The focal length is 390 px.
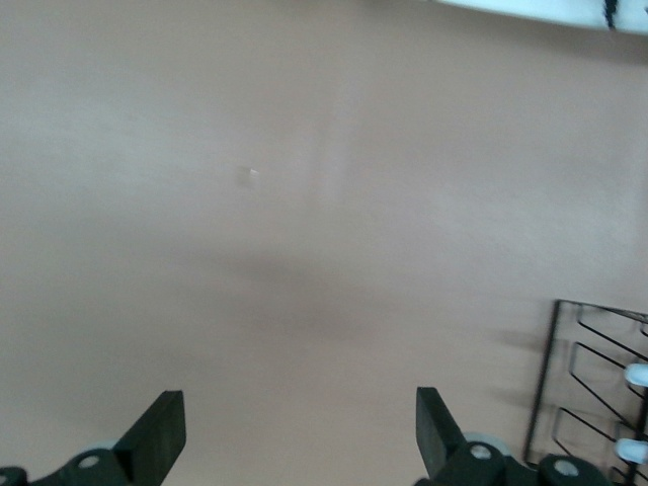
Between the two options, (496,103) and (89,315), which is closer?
(496,103)

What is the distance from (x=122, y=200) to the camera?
22.70 inches

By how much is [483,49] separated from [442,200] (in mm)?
202

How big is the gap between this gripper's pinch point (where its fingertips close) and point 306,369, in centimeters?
40.4

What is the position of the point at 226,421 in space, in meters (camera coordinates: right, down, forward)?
(-0.147, 0.255, 0.571)

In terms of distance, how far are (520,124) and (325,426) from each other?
48.7 cm

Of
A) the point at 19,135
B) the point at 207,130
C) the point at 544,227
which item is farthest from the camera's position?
the point at 19,135

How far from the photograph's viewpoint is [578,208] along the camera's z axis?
499 millimetres

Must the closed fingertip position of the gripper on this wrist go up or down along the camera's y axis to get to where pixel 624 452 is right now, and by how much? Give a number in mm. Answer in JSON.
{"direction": "down", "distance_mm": 129}

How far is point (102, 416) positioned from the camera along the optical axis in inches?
23.43

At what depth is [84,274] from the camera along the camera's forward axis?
1.932 ft

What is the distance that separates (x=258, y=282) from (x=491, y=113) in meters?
0.39

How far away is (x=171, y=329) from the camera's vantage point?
1.888 feet

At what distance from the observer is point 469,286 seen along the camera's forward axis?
52.1 centimetres

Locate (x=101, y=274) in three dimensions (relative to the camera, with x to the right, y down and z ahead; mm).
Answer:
(-339, 41, 585)

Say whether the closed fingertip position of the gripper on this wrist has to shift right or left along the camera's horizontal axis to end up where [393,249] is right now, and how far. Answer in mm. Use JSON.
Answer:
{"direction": "right", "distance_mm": 100}

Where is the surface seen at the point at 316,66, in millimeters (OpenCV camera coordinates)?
(-15, -247, 532)

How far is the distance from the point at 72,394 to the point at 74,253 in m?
0.22

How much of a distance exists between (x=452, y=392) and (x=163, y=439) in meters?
0.48

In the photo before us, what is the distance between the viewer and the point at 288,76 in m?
0.54

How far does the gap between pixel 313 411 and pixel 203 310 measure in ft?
0.70

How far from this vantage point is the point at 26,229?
23.52 inches

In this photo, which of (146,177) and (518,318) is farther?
(146,177)

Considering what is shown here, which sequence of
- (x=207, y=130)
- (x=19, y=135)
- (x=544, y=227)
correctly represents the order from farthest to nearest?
(x=19, y=135)
(x=207, y=130)
(x=544, y=227)

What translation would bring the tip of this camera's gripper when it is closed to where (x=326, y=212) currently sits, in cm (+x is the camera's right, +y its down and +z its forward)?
(0.9, -11.1, 37.6)

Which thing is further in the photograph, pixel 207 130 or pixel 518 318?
pixel 207 130

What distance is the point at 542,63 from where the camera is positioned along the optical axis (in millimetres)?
496
